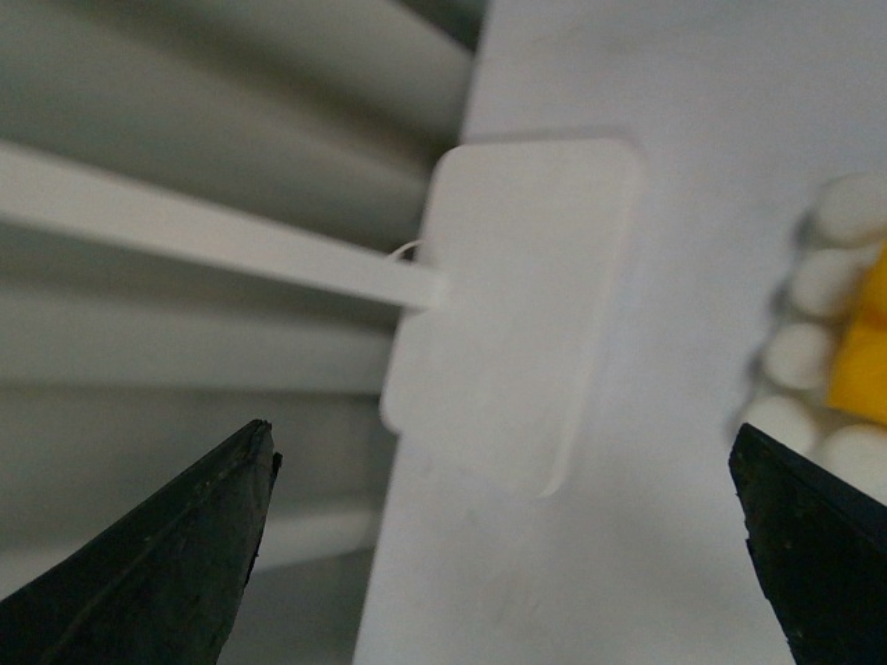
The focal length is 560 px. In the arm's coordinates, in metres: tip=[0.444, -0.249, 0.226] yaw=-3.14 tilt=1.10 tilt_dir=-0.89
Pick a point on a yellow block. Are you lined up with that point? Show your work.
Yellow block: pixel (868, 352)
Where the gripper would land if lowered vertically: (843, 468)
Gap right in the image ≈ 0.024 m
Gap up in the image ≈ 0.039 m
Image right, in the arm's axes = (cos(yaw), sin(yaw)) = (cos(-3.14), sin(-3.14)) = (-1.000, -0.002)
Image up, in the arm's axes = (-sin(yaw), cos(yaw)) = (0.002, -1.000)
Move = gap right · image right + gap up · image up = 0.024 · (-1.000, -0.002) + 0.039 · (0.002, -1.000) = (-0.024, -0.039) m
New position = tip + move = (0.444, -0.249) + (-0.024, -0.039) = (0.420, -0.288) m
Length of the move = √((-0.024)² + (-0.039)²) = 0.046 m
Lined up (within 0.02 m)? 0.046 ≥ 0.02, so no
